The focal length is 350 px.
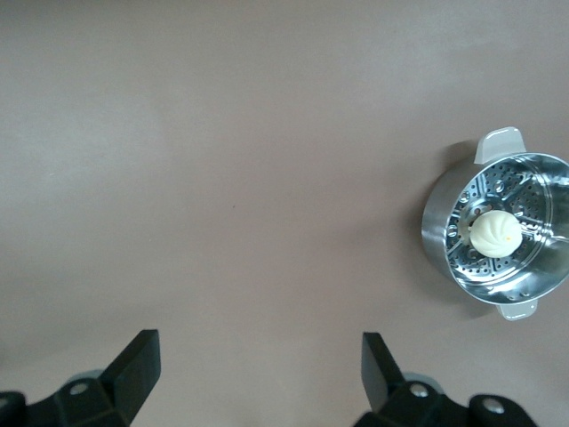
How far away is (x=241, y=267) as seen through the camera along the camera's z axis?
22.47 inches

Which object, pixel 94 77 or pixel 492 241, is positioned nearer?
pixel 94 77

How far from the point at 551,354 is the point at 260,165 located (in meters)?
0.67

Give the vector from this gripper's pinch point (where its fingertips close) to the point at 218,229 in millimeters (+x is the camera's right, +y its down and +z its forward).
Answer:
(-99, -37, 390)

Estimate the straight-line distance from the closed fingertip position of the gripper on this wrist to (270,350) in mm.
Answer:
480

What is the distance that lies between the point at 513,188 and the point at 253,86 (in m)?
0.46

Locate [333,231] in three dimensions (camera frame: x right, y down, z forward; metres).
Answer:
(0.078, 0.028, 0.572)

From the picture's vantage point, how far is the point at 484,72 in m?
0.54

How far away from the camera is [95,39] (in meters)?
0.48

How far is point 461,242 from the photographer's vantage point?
59.0 cm

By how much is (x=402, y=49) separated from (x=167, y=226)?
1.495 ft

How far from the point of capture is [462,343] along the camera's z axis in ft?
2.10

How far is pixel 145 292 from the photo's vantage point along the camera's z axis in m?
0.57

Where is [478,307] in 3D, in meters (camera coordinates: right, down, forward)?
(0.352, 0.170, 0.626)

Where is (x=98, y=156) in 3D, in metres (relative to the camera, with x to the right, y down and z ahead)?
(-0.284, -0.089, 0.515)

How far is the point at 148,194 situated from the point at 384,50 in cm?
42.4

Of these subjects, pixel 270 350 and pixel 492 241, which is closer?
pixel 492 241

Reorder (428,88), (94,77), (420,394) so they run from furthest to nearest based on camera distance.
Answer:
(428,88) → (94,77) → (420,394)

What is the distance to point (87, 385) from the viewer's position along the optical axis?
0.11m

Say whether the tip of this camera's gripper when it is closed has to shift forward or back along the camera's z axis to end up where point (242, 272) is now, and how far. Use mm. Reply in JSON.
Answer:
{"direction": "forward", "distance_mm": 409}

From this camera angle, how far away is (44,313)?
559mm

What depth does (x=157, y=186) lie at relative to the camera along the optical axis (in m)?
0.53

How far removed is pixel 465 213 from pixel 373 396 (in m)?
0.53

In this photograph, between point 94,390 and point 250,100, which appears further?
point 250,100

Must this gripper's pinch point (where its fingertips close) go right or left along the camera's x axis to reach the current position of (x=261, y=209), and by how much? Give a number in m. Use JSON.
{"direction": "left", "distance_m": 0.029}

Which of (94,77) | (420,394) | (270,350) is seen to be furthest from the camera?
(270,350)

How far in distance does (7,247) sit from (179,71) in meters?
0.38
